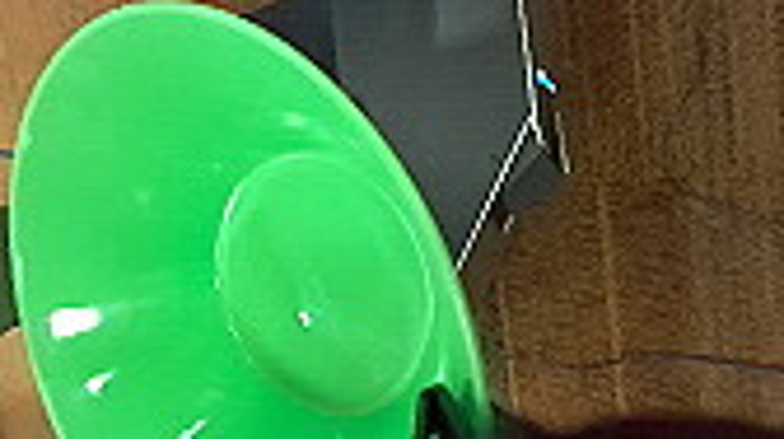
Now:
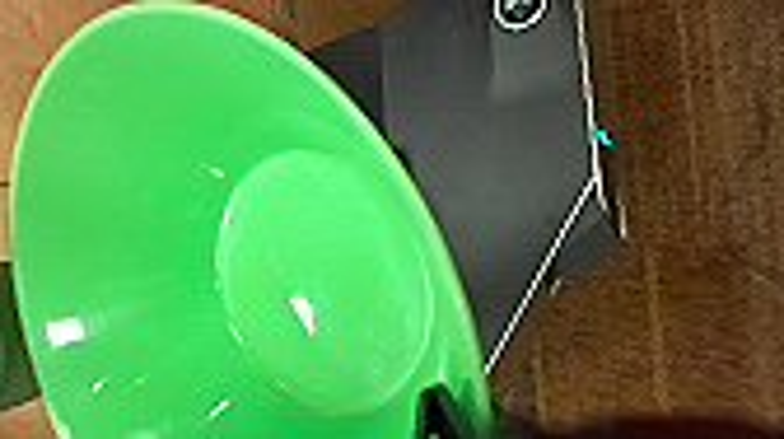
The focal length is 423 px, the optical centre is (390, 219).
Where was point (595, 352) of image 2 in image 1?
[554, 287]
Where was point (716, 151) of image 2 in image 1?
[659, 89]
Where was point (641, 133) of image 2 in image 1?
[591, 75]
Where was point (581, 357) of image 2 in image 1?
[542, 291]
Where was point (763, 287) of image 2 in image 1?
[700, 213]
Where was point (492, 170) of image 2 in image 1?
[440, 114]
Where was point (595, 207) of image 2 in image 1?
[534, 145]
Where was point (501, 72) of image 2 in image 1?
[445, 17]
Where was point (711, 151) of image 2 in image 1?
[655, 89]
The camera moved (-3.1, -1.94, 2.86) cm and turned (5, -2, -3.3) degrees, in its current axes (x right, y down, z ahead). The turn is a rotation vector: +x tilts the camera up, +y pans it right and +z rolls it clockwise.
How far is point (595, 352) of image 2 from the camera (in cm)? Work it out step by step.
Same point in image 1: (554, 287)
Lens distortion: small
With the camera's turn undone = (554, 287) rotated by (-5, 2, 3.3) degrees = (569, 337)
Shift in x = 569 - 595 = -26 px
Pixels from centre = 569 - 390 = 179 px
Depth = (focal length * move right - pixels from centre * move ahead) / shift = (423 * (-3.1) - 179 * 2.86) / (-26) = (-1311.3 - 511.94) / (-26) = -1823.24 / (-26) = 70.1 cm
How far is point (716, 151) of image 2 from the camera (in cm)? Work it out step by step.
Same point in image 1: (659, 89)
Lens distortion: small
With the camera's turn undone = (659, 89) rotated by (-5, 2, 3.3) degrees = (680, 142)
Shift in x = 680 - 716 = -36 px
Pixels from centre = 680 - 390 = 290 px
Depth = (focal length * move right - pixels from centre * move ahead) / shift = (423 * (-3.1) - 290 * 2.86) / (-36) = (-1311.3 - 829.4) / (-36) = -2140.7 / (-36) = 59.5 cm
